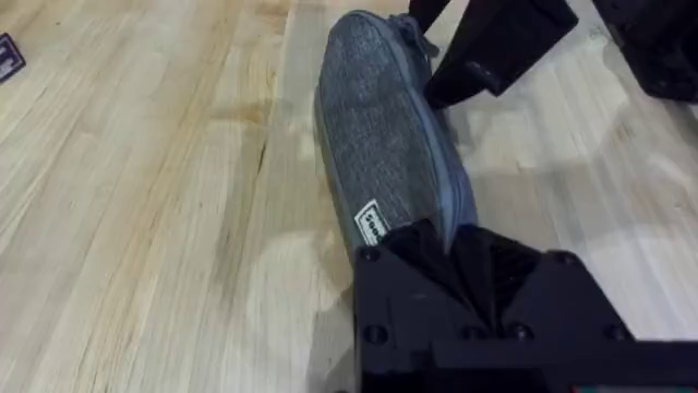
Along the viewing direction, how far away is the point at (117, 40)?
34.6cm.
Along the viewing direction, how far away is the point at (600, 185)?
33.7cm.
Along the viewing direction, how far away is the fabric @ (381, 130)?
23.4cm.
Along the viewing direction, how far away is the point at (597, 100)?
40.1cm.
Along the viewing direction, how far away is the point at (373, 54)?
26.0cm.
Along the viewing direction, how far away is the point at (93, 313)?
22.3cm.
